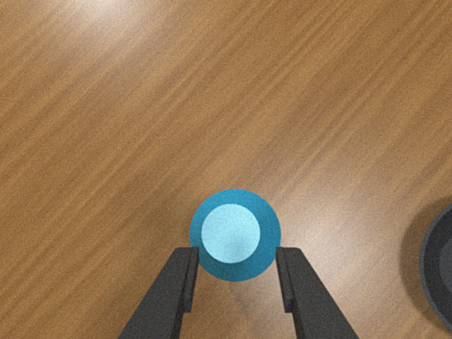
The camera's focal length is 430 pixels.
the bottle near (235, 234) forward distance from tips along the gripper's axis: 8.8 centimeters.
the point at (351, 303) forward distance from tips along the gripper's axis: 17.8 centimeters.
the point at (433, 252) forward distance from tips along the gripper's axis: 18.5 centimeters.
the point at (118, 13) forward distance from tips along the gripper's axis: 30.0 centimeters.
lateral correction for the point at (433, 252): Right by 15.1 centimeters.
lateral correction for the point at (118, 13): Left.
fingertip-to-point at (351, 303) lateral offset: Right by 9.0 centimeters.
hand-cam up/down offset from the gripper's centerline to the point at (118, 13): Up by 8.2 centimeters.
